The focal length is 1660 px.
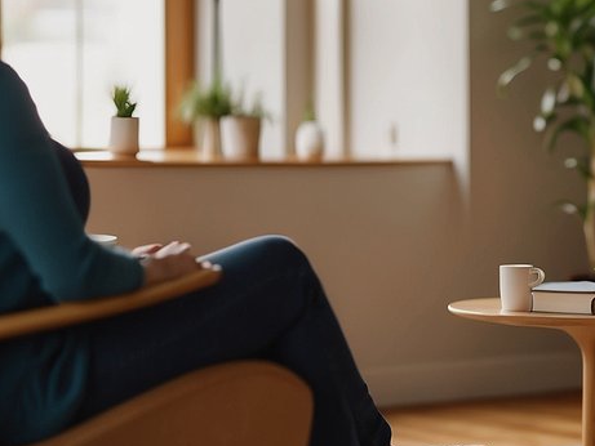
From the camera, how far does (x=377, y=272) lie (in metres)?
5.25

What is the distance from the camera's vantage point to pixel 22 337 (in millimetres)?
2155

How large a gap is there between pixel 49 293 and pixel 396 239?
3.23 meters

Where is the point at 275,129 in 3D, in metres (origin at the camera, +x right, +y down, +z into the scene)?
(-0.07, -0.32, 5.69)

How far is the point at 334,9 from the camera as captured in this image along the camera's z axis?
5611 millimetres

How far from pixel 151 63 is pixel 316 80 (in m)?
0.64

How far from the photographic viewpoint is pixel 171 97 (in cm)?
598

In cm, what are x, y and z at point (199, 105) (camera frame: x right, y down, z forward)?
(-31, -38, 533)

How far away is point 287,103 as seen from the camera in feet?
18.7

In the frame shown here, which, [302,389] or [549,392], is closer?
[302,389]

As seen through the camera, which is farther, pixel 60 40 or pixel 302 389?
pixel 60 40

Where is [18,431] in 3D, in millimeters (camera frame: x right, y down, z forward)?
(-343, 257, 2112)

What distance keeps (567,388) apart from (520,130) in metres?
0.89

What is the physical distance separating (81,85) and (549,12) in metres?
1.67

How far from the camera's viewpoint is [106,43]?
231 inches

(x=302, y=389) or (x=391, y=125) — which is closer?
(x=302, y=389)

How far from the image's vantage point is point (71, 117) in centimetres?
577

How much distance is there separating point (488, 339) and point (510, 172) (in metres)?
0.56

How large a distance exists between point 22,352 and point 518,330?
348 centimetres

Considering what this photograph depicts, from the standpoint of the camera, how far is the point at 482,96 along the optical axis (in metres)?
5.29

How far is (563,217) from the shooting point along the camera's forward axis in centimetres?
550
